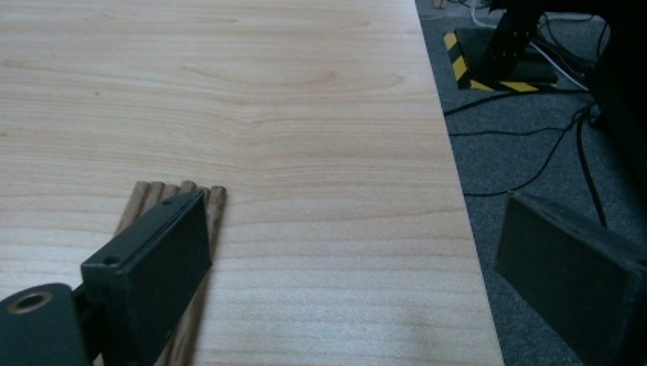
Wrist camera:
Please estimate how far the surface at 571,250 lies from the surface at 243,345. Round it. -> about 11 cm
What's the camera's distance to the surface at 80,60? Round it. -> about 22 cm
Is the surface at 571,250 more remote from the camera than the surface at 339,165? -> no
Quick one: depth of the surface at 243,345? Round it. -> about 12 cm
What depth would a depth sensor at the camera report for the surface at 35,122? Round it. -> about 18 cm
